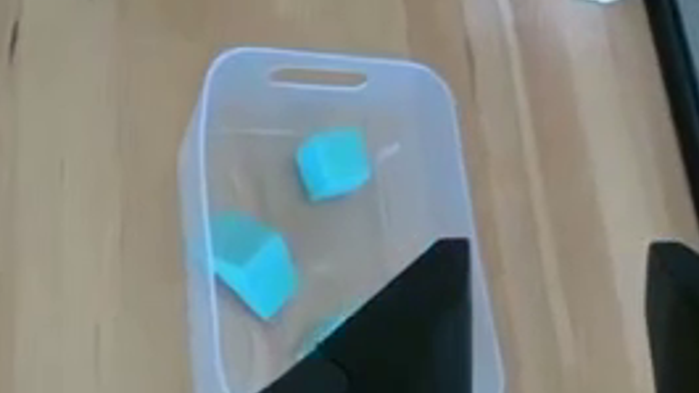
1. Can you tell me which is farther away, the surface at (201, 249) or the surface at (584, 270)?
The surface at (584, 270).
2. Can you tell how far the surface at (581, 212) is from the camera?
Roughly 23.5 in.
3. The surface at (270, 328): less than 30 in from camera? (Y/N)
Y.
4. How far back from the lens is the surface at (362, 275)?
Roughly 20.1 in.
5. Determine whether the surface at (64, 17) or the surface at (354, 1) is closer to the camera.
The surface at (64, 17).
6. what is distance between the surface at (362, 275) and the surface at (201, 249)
Roughly 4.5 in.
